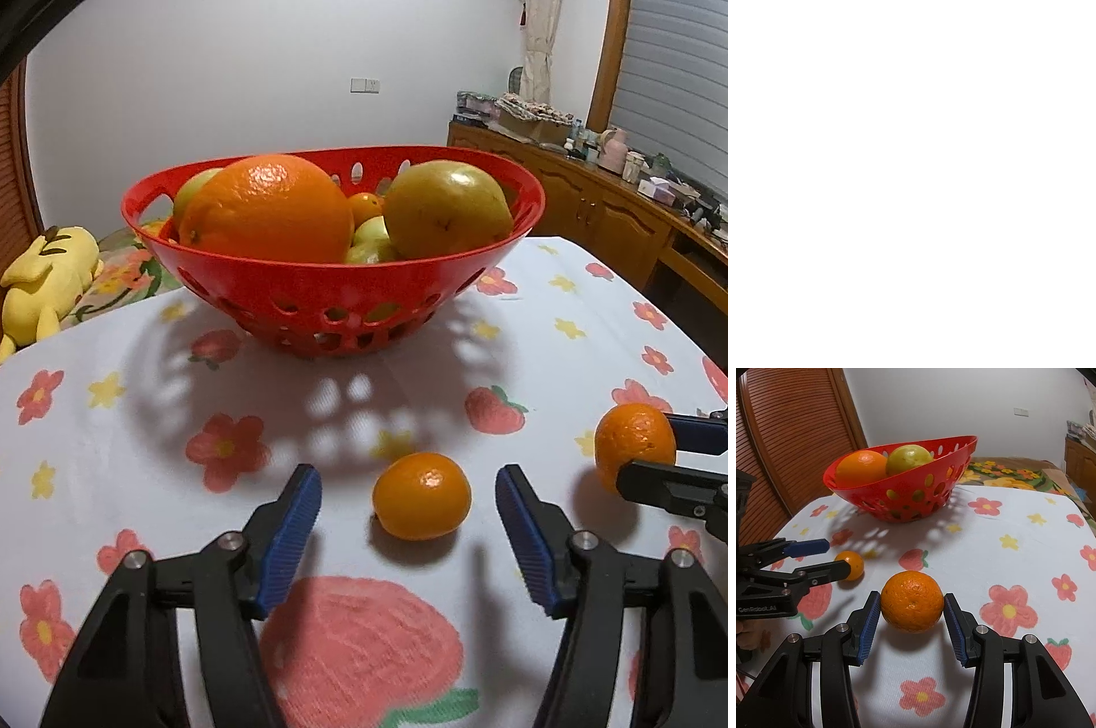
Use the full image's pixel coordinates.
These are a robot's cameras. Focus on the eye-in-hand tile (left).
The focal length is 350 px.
Quick one: depth of the wooden sideboard at (615,200), in mm?

Roughly 1114 mm.

Find the true width of the small smooth mandarin at (422,496). [mm]

Maybe 37 mm.

Give an estimate of the distance between the small smooth mandarin at (422,496) and the wooden sideboard at (615,200). [mm]

Somewhere around 1498 mm.

